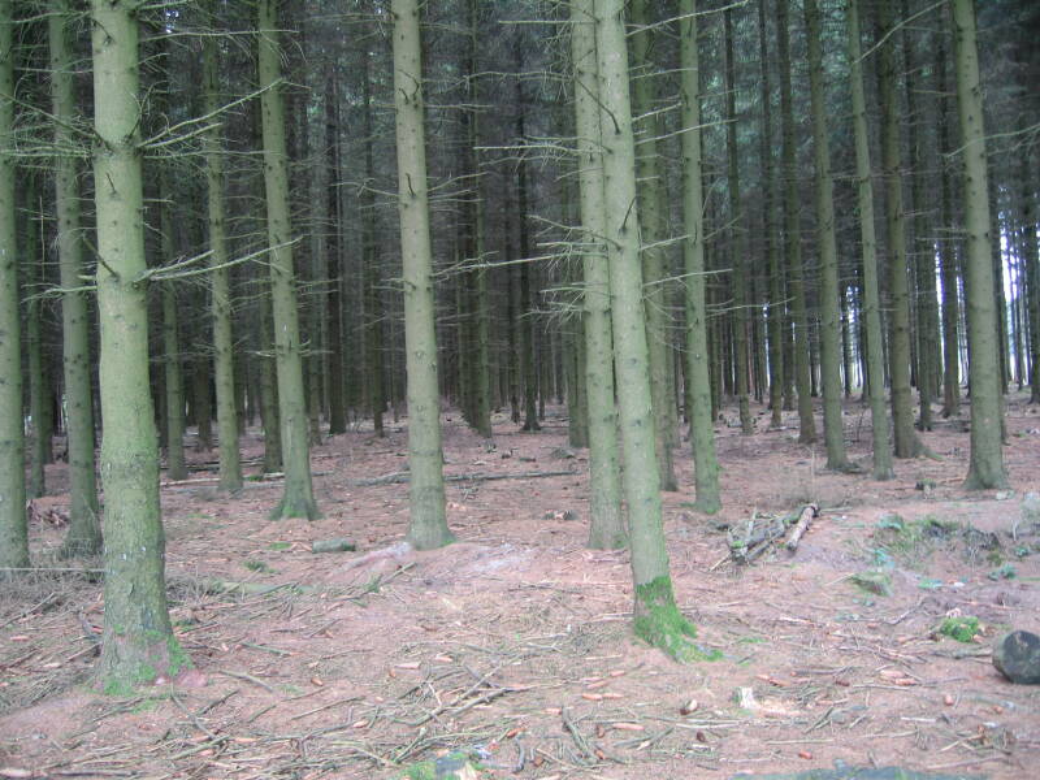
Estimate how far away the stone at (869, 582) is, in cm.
704.3
